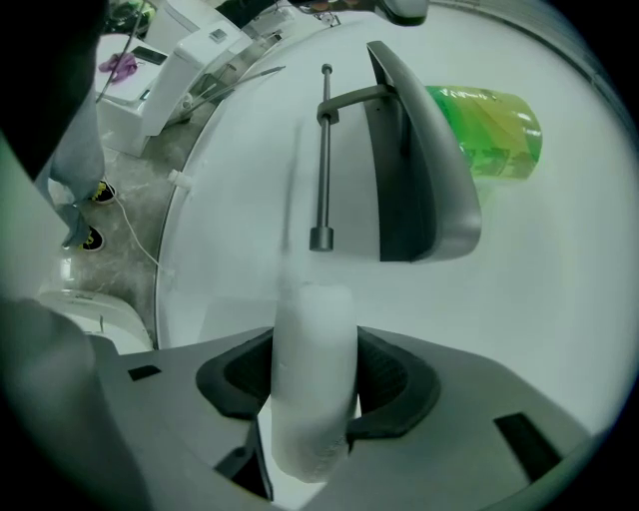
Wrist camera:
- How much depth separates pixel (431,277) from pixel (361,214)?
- 0.040 metres
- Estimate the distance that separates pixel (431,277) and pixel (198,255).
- 0.452 metres
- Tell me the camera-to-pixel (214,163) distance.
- 0.388 metres
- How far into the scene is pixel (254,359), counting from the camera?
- 0.073 metres
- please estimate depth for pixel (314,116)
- 0.238 metres
